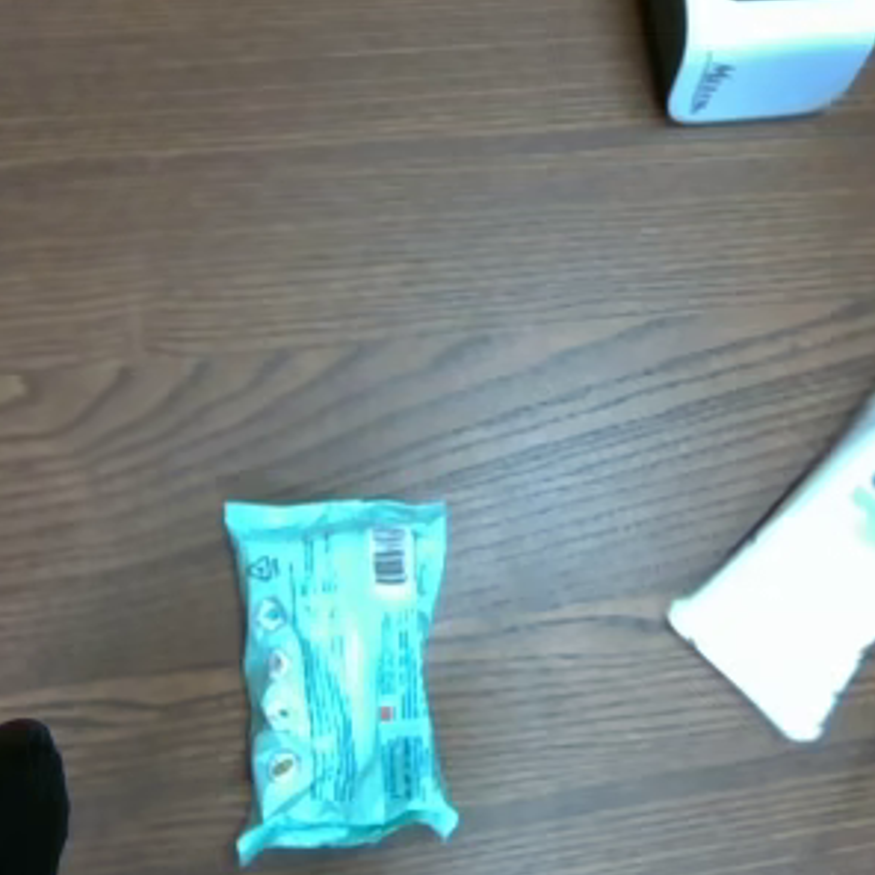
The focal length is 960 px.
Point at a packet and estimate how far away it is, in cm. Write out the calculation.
Pixel: (341, 678)
Edge pixels: (335, 500), (348, 845)
Span in pixels = sqrt((348 - 335)^2 + (845 - 500)^2) = 345 px
True span: about 12.9 cm
Distance from the camera = focal length * true span / span in pixels = 960 * 12.9 / 345 = 35.9 cm
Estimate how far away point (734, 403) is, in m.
0.43
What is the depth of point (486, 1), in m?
0.44
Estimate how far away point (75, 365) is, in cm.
38.1
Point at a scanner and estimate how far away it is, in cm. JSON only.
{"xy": [764, 10], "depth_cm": 39.1}
